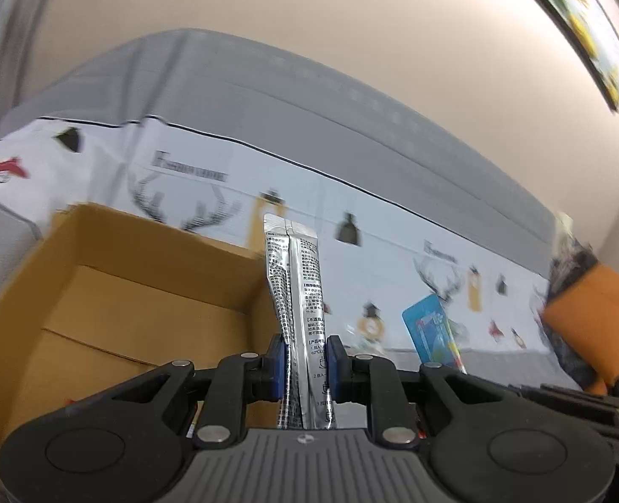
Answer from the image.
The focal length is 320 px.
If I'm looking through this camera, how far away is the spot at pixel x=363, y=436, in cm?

6.0 cm

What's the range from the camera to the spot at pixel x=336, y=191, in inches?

24.5 in

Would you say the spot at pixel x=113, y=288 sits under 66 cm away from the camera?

yes

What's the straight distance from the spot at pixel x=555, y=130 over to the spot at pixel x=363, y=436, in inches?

53.5 in

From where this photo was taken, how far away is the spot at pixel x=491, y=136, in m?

0.874 m

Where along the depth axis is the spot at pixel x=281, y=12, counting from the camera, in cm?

63.0 cm

